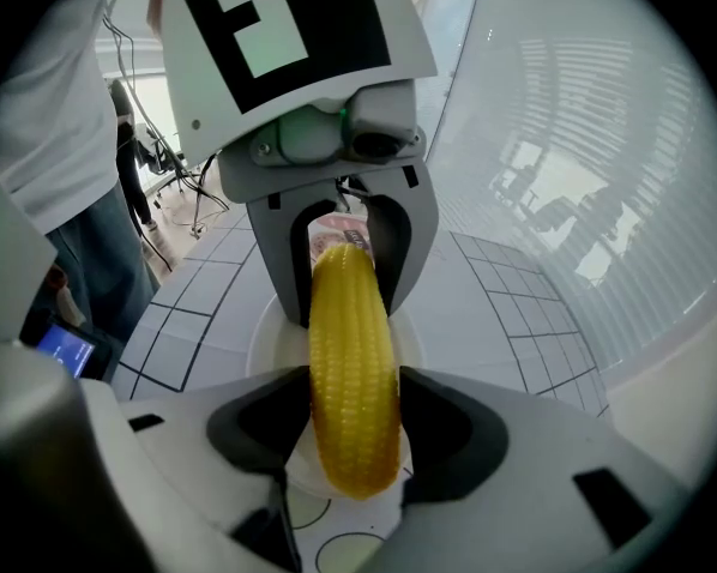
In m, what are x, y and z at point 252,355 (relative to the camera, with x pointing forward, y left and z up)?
(0.109, 0.072, -0.048)

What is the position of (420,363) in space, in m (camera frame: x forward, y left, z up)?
(0.126, -0.046, -0.058)

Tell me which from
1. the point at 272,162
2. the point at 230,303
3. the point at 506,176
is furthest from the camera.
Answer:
the point at 506,176

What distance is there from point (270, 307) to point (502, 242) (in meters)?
0.552

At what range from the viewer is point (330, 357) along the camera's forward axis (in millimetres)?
90

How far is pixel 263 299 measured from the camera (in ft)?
0.506

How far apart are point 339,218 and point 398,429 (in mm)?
264

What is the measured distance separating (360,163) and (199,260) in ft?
0.686

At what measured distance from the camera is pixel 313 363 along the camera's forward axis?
93 mm

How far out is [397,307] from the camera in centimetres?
13.4

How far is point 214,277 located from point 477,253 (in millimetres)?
369

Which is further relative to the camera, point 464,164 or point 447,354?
point 464,164

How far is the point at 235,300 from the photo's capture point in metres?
0.147

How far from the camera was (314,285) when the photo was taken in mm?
116

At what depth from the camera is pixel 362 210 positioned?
5.742ft

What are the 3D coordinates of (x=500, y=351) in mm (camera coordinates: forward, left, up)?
(152, -144, -67)

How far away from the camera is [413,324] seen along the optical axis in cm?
15.0

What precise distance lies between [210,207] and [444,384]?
210.4cm

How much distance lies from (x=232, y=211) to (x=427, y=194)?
0.294 meters

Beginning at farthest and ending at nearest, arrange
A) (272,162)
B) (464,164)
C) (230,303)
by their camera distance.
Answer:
1. (464,164)
2. (230,303)
3. (272,162)

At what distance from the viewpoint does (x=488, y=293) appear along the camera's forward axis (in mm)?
207

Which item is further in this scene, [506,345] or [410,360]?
[506,345]
